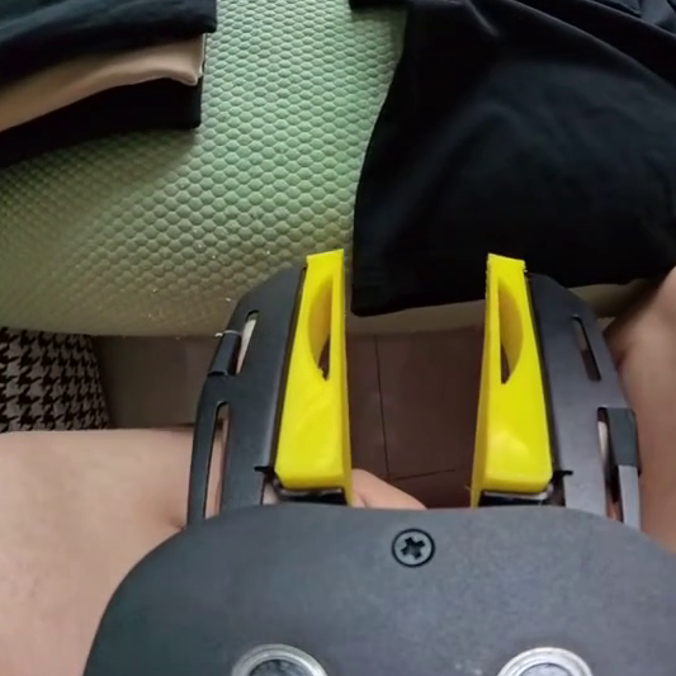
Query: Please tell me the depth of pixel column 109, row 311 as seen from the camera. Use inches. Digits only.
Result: 7.9
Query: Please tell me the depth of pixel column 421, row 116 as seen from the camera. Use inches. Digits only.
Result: 6.2
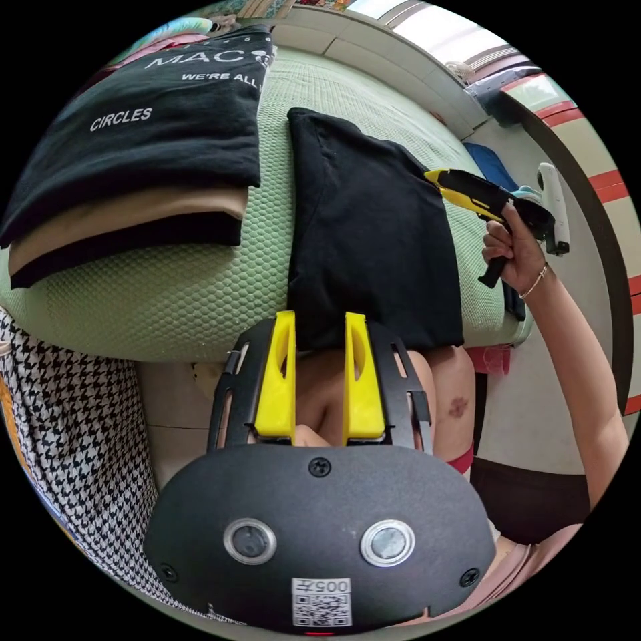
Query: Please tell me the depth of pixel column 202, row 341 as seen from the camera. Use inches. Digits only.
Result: 5.7
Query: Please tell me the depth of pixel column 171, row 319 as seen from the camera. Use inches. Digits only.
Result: 4.9
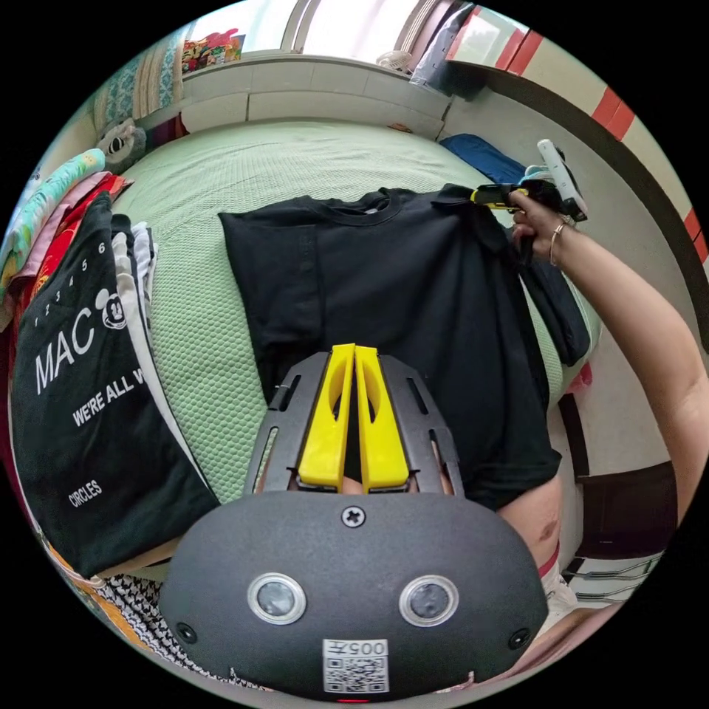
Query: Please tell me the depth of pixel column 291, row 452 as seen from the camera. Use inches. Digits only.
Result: 2.6
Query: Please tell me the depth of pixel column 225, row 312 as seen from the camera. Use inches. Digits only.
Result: 7.8
